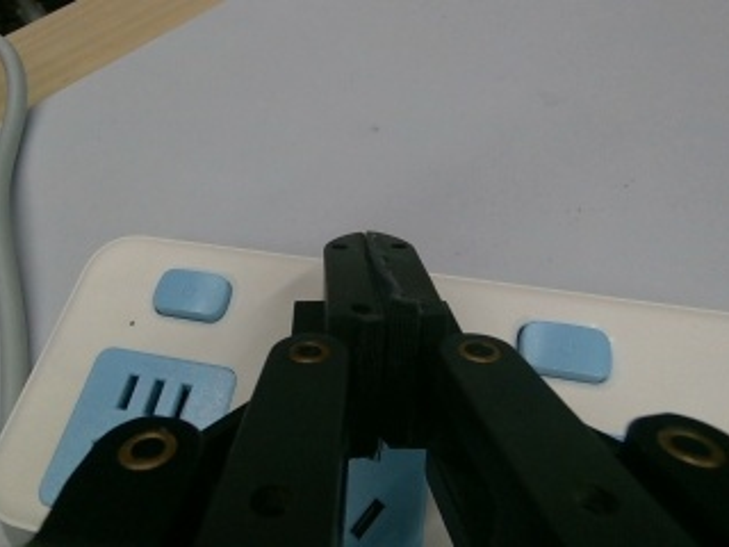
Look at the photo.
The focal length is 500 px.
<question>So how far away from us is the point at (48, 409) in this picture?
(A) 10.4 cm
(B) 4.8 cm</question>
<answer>(A)</answer>
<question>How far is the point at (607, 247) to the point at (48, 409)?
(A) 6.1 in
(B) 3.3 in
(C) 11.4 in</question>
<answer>(A)</answer>
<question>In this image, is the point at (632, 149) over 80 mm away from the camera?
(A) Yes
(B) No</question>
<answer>(A)</answer>
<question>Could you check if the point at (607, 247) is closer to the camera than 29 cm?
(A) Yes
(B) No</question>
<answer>(A)</answer>
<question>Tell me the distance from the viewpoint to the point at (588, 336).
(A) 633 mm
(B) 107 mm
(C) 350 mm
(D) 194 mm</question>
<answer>(B)</answer>
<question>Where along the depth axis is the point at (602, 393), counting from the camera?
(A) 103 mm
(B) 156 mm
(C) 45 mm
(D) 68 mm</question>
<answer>(A)</answer>
